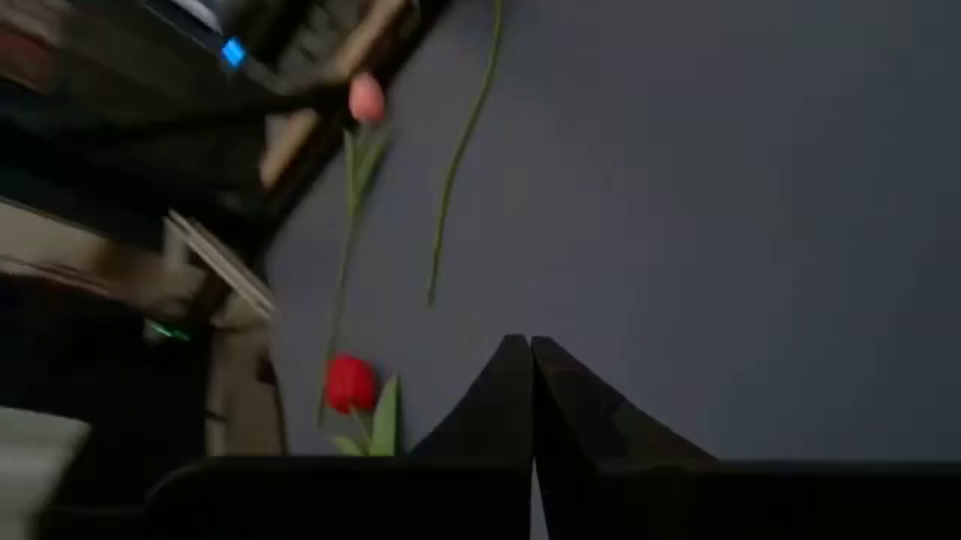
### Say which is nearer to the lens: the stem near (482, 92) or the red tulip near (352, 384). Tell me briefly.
The red tulip is closest.

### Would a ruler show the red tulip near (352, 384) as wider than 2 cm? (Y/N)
Y.

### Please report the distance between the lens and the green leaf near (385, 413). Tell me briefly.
Somewhere near 32.7 cm.

